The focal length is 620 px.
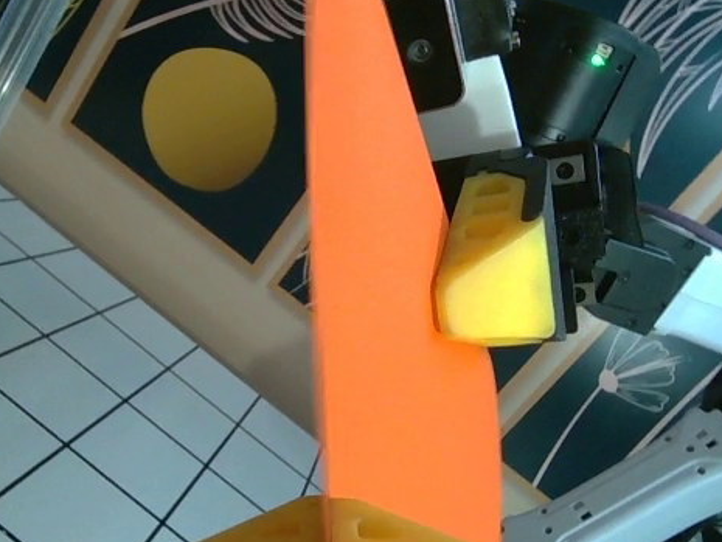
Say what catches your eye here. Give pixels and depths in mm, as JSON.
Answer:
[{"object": "sheet", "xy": [388, 274], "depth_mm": 127}]

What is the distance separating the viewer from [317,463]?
71.4cm

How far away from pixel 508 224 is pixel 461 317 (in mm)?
31

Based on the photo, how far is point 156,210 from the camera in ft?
2.630

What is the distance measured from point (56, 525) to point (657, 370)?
26.48 inches

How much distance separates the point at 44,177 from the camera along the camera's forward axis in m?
0.811

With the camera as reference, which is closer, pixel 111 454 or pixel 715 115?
pixel 111 454

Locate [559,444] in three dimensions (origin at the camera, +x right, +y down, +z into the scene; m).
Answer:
(0.252, 0.222, 0.787)

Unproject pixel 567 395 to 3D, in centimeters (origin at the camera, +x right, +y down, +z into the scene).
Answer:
(25.7, 15.6, 77.7)

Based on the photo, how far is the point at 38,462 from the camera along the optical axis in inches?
17.25

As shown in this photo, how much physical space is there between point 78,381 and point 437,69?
47.1cm

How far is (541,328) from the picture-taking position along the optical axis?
0.551 feet

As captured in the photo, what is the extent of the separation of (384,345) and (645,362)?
72.7 centimetres

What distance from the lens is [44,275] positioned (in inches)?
25.80

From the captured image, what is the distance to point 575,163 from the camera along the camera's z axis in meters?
0.226

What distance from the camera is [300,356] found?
80.6 cm

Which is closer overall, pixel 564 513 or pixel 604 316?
pixel 604 316

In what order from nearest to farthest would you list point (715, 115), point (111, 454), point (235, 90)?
1. point (111, 454)
2. point (715, 115)
3. point (235, 90)
